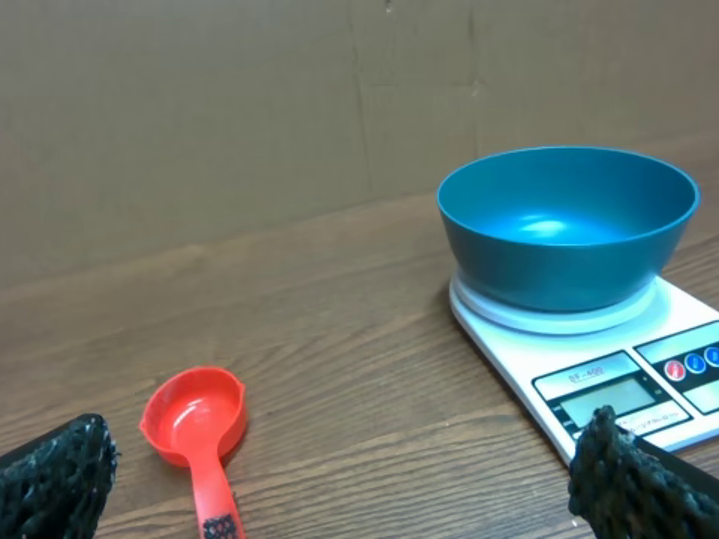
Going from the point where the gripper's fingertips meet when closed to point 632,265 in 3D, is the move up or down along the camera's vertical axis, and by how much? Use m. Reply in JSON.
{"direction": "up", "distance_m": 0.036}

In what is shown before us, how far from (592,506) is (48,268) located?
63.1 centimetres

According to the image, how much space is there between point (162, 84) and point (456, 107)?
34.1cm

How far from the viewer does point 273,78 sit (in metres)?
0.539

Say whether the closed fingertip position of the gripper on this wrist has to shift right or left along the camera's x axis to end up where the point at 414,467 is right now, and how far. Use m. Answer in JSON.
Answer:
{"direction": "right", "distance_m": 0.034}

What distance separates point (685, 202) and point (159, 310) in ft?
1.455

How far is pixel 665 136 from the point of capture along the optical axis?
0.684 meters

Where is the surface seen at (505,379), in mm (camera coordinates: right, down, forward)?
(94, 71, 315)

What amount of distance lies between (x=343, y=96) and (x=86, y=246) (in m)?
0.350

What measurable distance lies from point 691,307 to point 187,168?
50.1 centimetres

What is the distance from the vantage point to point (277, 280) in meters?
0.490

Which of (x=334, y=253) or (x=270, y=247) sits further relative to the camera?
(x=270, y=247)

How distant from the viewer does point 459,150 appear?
24.71 inches

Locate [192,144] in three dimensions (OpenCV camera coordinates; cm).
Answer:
(-19.0, -14.2, 54.8)

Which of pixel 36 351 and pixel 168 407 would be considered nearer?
pixel 168 407

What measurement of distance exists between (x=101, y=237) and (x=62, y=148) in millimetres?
106

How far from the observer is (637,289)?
1.008 ft

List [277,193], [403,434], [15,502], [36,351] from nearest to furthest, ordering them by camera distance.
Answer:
[15,502], [403,434], [36,351], [277,193]

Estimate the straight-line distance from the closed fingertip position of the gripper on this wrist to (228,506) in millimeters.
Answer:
197

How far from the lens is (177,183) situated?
22.12 inches

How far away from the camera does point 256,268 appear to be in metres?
0.519

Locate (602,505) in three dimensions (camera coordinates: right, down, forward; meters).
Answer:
(0.045, 0.044, 0.091)

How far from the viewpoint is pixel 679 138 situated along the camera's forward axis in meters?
0.669

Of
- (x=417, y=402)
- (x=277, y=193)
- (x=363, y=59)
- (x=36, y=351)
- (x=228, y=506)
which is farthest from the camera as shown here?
(x=277, y=193)

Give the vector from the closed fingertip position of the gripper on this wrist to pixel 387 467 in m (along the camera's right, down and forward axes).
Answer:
(0.018, 0.082, 0.189)

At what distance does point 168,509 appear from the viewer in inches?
10.97

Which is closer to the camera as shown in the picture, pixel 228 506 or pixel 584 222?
pixel 228 506
